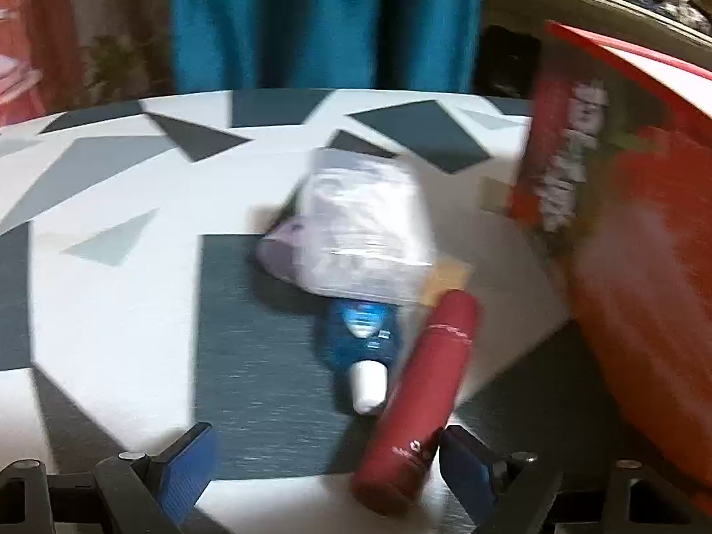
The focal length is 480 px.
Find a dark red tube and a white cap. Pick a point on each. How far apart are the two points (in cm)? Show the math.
Dark red tube: at (426, 400), depth ≈ 16.5 cm
White cap: at (368, 387), depth ≈ 17.7 cm
Gap in the image plane ≈ 1.9 cm
Depth gap = 17.7 - 16.5 = 1.2 cm
Straight-line distance = √(gap in the image plane² + depth gap²) = √(1.9² + 1.2²) = 2.2 cm
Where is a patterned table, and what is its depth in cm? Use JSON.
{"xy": [77, 335], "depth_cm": 20.3}
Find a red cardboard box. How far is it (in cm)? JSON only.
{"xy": [658, 270], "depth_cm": 15.1}
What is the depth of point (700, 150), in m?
0.119
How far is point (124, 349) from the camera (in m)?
0.199
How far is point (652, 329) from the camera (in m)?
0.157
